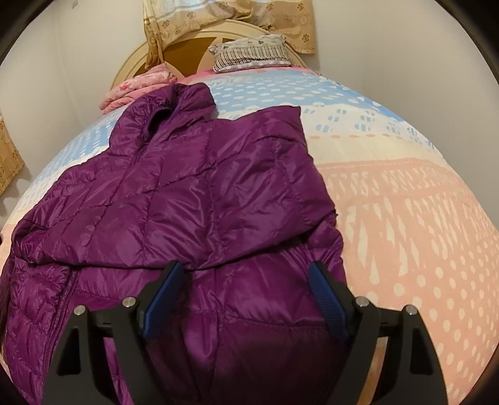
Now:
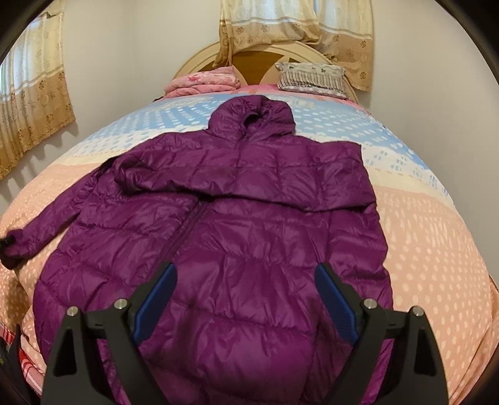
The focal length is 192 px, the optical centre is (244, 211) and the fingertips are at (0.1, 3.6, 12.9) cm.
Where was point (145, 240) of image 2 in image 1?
[37, 332]
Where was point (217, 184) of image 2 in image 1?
[74, 248]
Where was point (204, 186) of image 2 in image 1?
[65, 253]
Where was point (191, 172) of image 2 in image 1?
[63, 230]
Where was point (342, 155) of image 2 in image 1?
[255, 135]
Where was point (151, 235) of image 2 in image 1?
[39, 326]
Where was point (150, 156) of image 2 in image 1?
[42, 213]
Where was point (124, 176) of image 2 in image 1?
[19, 249]
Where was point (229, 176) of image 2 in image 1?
[90, 228]
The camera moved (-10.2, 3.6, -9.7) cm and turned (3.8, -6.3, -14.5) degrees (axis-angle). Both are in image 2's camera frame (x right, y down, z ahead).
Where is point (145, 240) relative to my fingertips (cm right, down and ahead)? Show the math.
In image 1: (37, 332)
Lens distortion: too large to triangulate
Depth by eye ≈ 17.5 cm
Right of the camera ≈ -10.0 cm
Down from the camera ≈ 3.0 cm
From the fingertips = (right, down, depth) - fingertips = (-10.0, 3.0, 17.5) - (0.1, 3.6, 12.9) = (-10.1, -0.6, 4.6) cm
Between the fingers? no
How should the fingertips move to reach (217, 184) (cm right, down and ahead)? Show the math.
In image 1: (74, 248)
Lens distortion: too large to triangulate
Depth by eye ≈ 22.5 cm
Right of the camera = (x - centre x) * depth / focal length = (217 - 244) * 22.5 / 192 = -3.2 cm
Down from the camera = (y - centre y) * depth / focal length = (184 - 211) * 22.5 / 192 = -3.2 cm
From the fingertips = (right, down, depth) - fingertips = (-3.2, -3.2, 22.5) - (0.1, 3.6, 12.9) = (-3.3, -6.8, 9.6) cm
Between the fingers? no
